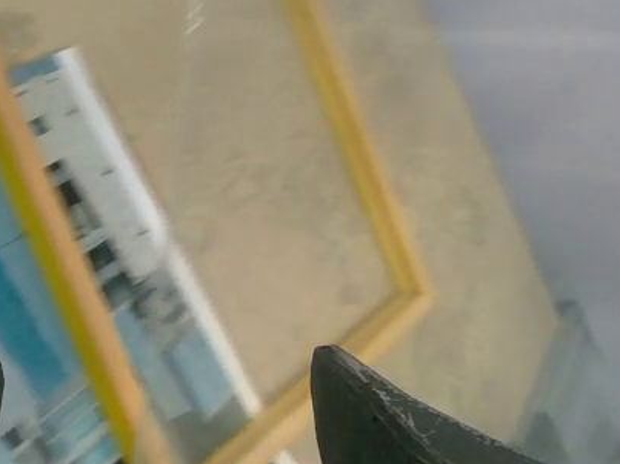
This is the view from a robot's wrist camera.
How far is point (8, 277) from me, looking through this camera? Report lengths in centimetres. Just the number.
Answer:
31.1
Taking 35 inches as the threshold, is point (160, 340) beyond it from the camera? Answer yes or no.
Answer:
no
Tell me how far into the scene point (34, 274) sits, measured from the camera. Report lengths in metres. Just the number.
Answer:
0.322
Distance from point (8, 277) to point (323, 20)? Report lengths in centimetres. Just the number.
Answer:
39.3
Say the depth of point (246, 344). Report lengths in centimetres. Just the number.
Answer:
43.7
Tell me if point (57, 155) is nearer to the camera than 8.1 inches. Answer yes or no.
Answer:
no
